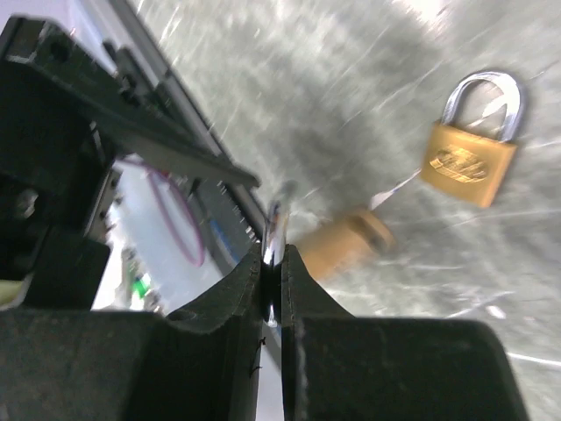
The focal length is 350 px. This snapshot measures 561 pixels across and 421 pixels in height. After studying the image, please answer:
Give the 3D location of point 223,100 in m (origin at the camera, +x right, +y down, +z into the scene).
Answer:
(-0.058, -0.098, 0.311)

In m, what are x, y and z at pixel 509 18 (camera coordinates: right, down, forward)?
(0.089, -0.076, 0.136)

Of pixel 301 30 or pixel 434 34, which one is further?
pixel 301 30

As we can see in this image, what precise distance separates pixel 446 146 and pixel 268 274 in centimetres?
10.7

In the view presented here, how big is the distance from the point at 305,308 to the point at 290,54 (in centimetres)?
19.7

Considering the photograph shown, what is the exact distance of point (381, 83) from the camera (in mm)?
188

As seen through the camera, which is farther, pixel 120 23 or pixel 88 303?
pixel 120 23

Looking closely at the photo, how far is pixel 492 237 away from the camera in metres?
0.171

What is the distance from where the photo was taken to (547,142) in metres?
0.141

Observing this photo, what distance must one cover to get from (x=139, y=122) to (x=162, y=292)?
642 millimetres

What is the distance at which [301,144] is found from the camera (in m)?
0.253

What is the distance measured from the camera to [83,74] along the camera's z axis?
14.6 cm

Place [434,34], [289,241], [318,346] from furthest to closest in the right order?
[289,241], [434,34], [318,346]

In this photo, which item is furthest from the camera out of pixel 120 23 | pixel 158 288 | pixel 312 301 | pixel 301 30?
pixel 158 288

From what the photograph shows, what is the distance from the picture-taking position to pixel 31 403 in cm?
2.9

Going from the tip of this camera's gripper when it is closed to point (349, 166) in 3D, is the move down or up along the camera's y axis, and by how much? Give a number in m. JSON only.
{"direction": "up", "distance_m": 0.046}

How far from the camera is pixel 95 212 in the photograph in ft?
0.646

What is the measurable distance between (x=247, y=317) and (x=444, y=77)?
14.8 centimetres

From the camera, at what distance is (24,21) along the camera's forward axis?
13.3cm

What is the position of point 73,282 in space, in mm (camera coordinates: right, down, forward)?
(-113, 39, 180)

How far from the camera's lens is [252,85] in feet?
0.893

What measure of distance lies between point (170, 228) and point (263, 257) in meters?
0.441

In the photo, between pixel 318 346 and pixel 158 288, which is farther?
pixel 158 288

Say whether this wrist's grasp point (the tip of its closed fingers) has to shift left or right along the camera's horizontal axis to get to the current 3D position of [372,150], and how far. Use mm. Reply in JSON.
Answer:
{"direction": "right", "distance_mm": 57}

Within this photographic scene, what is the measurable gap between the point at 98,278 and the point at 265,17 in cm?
20.0

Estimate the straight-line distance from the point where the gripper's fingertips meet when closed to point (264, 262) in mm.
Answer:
30

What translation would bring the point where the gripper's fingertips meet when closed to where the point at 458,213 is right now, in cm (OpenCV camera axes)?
(9.6, -1.6, 3.2)
